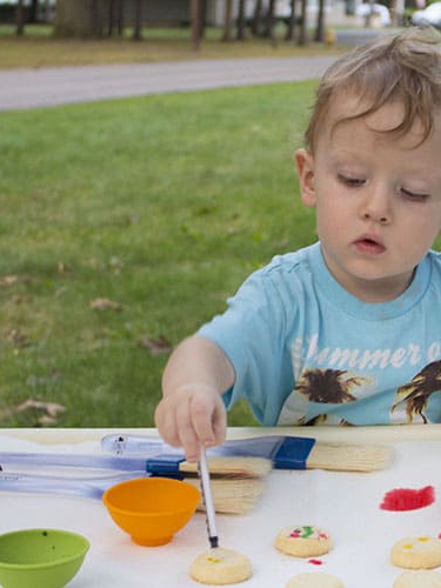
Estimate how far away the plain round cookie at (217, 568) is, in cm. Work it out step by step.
Opposite edges: (189, 568), (252, 568)
True size parallel to the image plane ≈ 6.6 cm
Size in pixels = 252 − 189 = 63 px
Focal length ≈ 1160 px
Distance from the camera = focal length × true size ÷ size in pixels = 1160 × 6.6 ÷ 63 = 121.5 cm
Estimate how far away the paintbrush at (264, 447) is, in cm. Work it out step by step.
Opposite edges: (101, 445), (392, 456)
True size parallel to the image plane ≈ 38.8 cm
Size in pixels = √((392 − 101)² + (456 − 445)²) = 291 px
Distance from the camera = focal length × true size ÷ size in pixels = 1160 × 38.8 ÷ 291 = 154.7 cm
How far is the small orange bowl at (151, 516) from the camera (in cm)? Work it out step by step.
Opposite edges: (102, 501), (200, 501)
True size parallel to the image plane ≈ 11.5 cm
Size in pixels = 200 − 102 = 98 px
Distance from the camera = focal length × true size ÷ size in pixels = 1160 × 11.5 ÷ 98 = 136.1 cm
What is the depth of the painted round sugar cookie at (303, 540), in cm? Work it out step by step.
Opposite edges: (274, 541), (332, 541)
True size parallel to the image plane ≈ 6.5 cm
Size in pixels = 332 − 274 = 58 px
Distance from the camera = focal length × true size ÷ size in pixels = 1160 × 6.5 ÷ 58 = 130.0 cm
